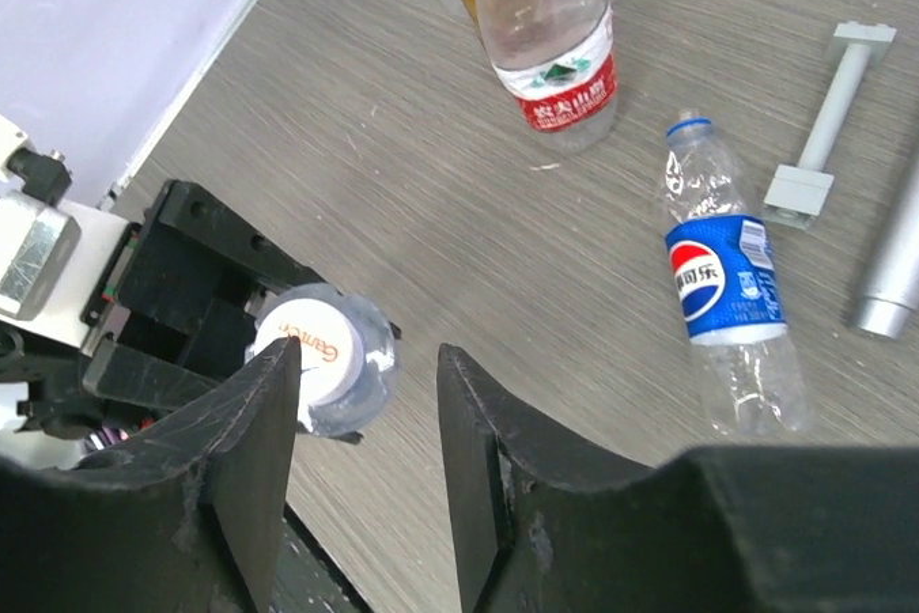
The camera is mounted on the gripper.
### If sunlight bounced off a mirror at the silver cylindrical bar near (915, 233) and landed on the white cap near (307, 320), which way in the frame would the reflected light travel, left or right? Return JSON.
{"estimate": "left"}

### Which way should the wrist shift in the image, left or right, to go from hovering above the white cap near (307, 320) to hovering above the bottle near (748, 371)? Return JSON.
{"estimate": "right"}

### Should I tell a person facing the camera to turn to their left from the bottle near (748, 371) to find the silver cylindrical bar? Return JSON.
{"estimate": "yes"}

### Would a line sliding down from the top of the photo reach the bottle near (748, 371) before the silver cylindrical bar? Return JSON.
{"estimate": "no"}

